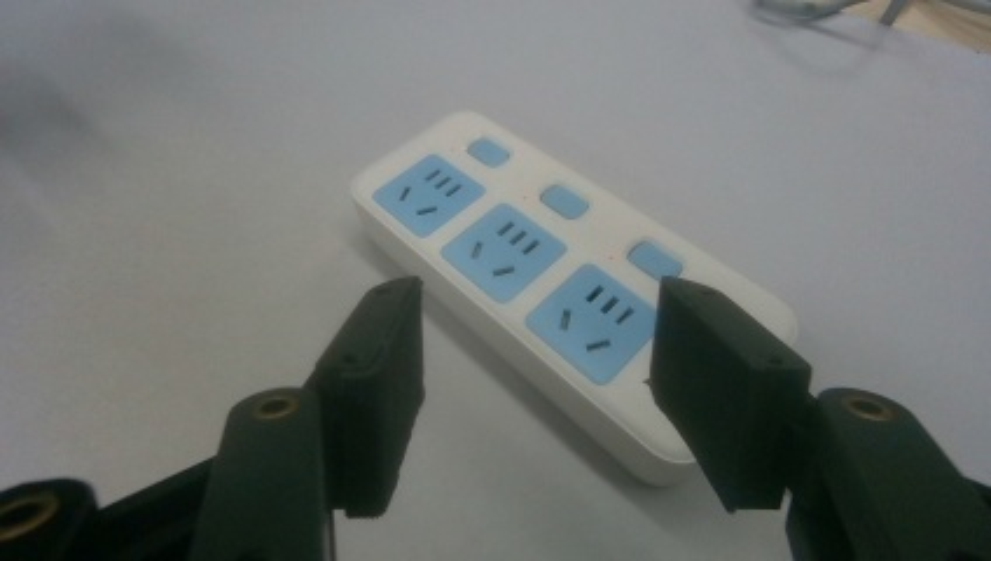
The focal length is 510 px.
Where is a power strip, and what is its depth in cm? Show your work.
Location: (541, 258)
Edge pixels: (500, 354), (620, 201)
Apparent span = sqrt((620 - 500)**2 + (354 - 201)**2) = 194 px
Actual span ~ 7.3 cm
Distance from the camera = focal length * actual span / apparent span = 510 * 7.3 / 194 = 19.2 cm
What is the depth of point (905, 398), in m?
0.176
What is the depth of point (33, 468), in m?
0.180
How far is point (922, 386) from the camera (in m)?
0.178
